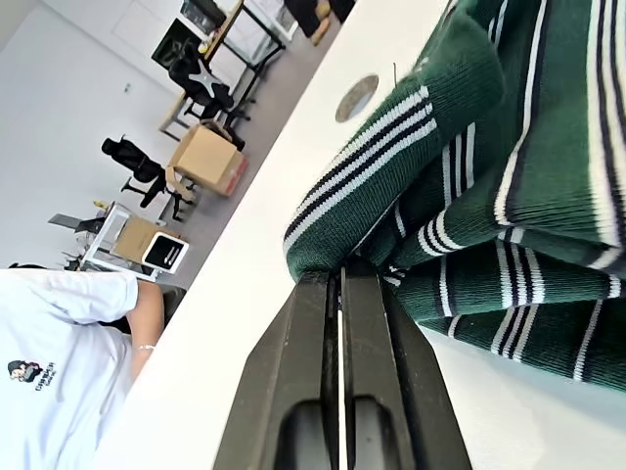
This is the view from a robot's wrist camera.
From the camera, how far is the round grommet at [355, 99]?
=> approx. 34.1 cm
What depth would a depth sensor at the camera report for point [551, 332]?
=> approx. 10.5 cm
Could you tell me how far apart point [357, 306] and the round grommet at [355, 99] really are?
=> approx. 33.1 cm
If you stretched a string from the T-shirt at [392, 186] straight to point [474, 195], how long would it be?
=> approx. 2.1 cm
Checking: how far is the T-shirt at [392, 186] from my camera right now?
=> approx. 8.1 cm
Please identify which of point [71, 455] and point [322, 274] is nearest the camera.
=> point [322, 274]
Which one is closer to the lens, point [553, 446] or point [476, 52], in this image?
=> point [476, 52]
